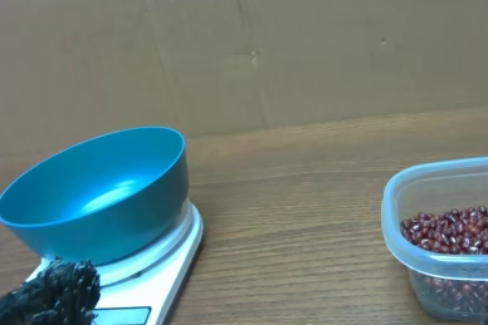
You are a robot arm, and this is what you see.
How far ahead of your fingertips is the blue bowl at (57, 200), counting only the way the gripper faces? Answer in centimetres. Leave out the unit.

27.5

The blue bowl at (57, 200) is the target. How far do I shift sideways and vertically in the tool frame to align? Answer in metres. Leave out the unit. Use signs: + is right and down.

-0.247, 0.159

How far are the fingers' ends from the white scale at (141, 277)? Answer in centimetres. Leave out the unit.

29.9

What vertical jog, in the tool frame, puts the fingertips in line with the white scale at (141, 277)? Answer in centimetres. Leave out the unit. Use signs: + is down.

18.4

